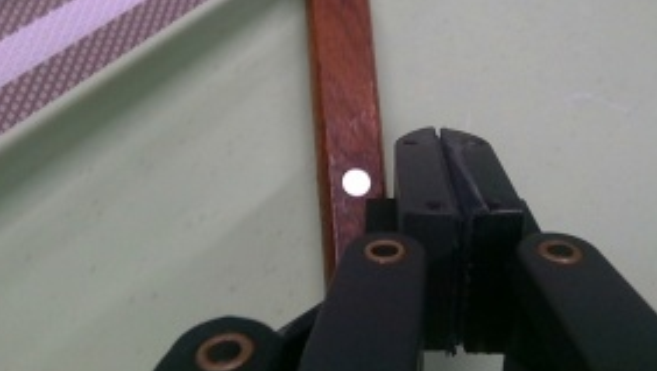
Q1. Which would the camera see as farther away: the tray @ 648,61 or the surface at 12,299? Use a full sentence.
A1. When the tray @ 648,61 and the surface at 12,299 are compared by camera distance, the farther is the tray @ 648,61.

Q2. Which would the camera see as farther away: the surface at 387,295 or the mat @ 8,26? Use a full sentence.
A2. When the surface at 387,295 and the mat @ 8,26 are compared by camera distance, the farther is the mat @ 8,26.

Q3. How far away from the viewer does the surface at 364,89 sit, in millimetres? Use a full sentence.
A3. The depth of the surface at 364,89 is 108 millimetres.

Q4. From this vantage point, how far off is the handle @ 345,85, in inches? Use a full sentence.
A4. The handle @ 345,85 lies at roughly 4.4 inches from the camera.

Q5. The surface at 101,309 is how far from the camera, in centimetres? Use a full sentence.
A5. Looking through the camera, the surface at 101,309 is about 10.2 centimetres away.

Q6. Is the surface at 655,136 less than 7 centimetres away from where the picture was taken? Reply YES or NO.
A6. NO.

